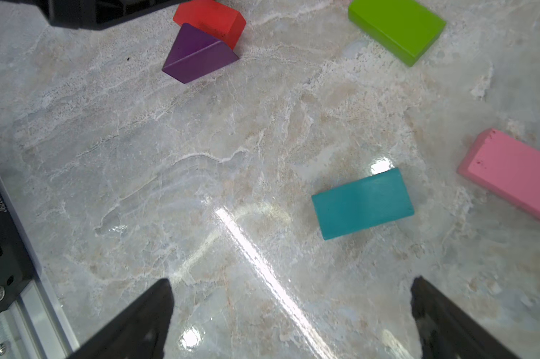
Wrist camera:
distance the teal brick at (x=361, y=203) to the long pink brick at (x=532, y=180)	4 inches
